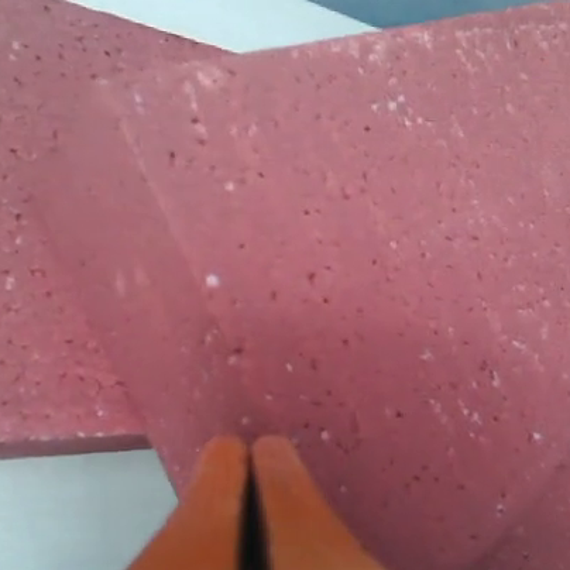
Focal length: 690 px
Q: In 3D, how far are the fingertips from the brick at (402,247)? I need it in centimeters.
A: 7.2 centimeters
